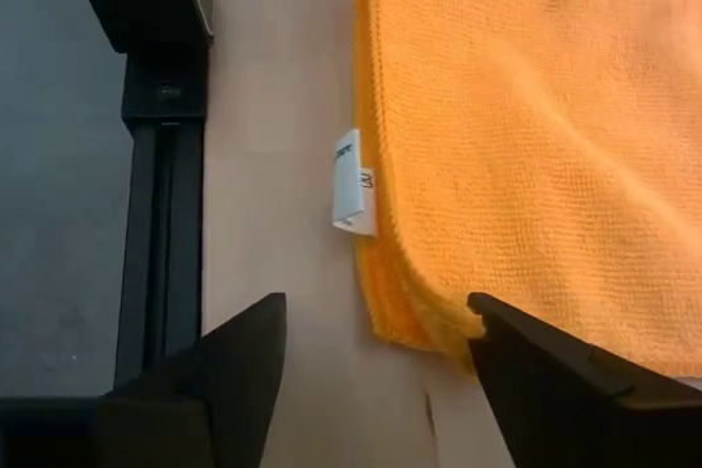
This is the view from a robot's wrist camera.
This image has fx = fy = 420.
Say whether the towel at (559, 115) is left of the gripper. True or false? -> False
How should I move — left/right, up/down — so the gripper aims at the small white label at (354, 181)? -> Left: 0.008 m / up: 0.030 m
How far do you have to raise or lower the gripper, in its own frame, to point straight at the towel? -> Up: 0.044 m
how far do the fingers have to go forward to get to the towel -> 0.053 m
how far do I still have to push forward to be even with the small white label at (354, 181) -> 0.014 m
